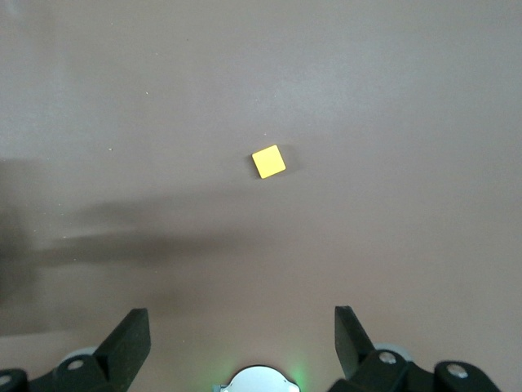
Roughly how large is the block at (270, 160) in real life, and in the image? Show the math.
True size ≈ 5.6 cm
Opposite edges: (254, 167), (281, 156)
Size in pixels = √((281 - 254)² + (167 - 156)²) = 29 px
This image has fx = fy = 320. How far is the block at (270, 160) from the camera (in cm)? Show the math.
Depth = focal length · true size / size in pixels = 320 · 5.6 / 29 = 61.8 cm
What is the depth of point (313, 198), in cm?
65.6
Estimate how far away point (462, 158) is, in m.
0.636
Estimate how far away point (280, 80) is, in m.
0.610
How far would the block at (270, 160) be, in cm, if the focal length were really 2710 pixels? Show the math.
Depth = focal length · true size / size in pixels = 2710 · 5.6 / 29 = 523.3 cm
